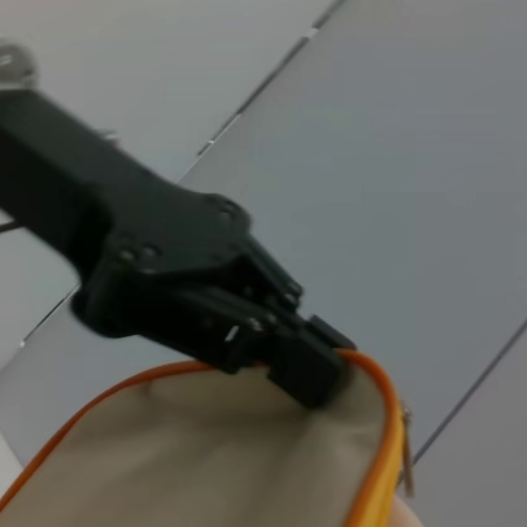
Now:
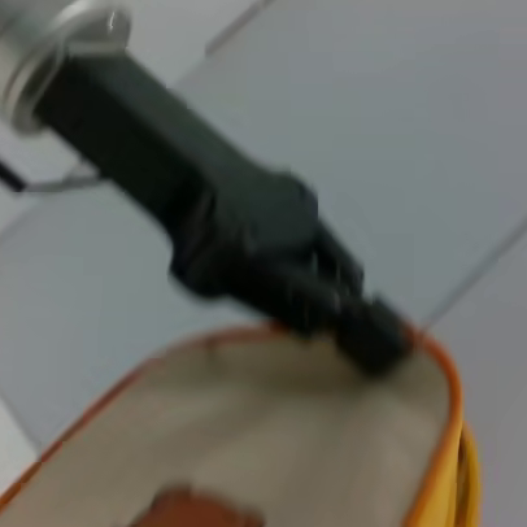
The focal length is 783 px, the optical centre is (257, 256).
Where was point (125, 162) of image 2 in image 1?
[24, 198]
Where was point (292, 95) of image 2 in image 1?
[311, 151]
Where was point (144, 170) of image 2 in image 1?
[44, 204]
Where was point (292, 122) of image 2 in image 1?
[313, 178]
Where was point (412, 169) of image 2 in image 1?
[437, 210]
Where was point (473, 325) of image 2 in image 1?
[516, 366]
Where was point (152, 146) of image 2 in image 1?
[49, 176]
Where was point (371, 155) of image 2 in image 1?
[394, 200]
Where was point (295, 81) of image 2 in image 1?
[313, 137]
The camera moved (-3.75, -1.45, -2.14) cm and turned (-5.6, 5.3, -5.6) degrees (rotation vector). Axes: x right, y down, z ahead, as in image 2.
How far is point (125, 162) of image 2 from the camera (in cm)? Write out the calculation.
Same point in image 1: (24, 198)
Lens distortion: small
Corrected for the turn = (24, 198) rotated by (5.6, -5.3, 5.6) degrees = (-50, 90)
Shift in x = -50 - 125 = -175 px
Pixels from centre = -50 - 257 = -307 px
Depth = (focal length · move right - pixels from centre · move ahead) / shift = (783 · (-3.75) - (-307) · (-2.14)) / (-175) = (-2936.25 - 656.98) / (-175) = -3593.23 / (-175) = 20.5 cm
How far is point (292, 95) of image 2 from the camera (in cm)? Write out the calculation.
Same point in image 1: (311, 151)
Lens distortion: small
Corrected for the turn = (311, 151) rotated by (5.6, -5.3, 5.6) degrees = (253, 75)
Shift in x = 253 - 292 = -39 px
Pixels from centre = 253 - 257 = -4 px
Depth = (focal length · move right - pixels from centre · move ahead) / shift = (783 · (-3.75) - (-4) · (-2.14)) / (-39) = (-2936.25 - 8.56) / (-39) = -2944.81 / (-39) = 75.5 cm
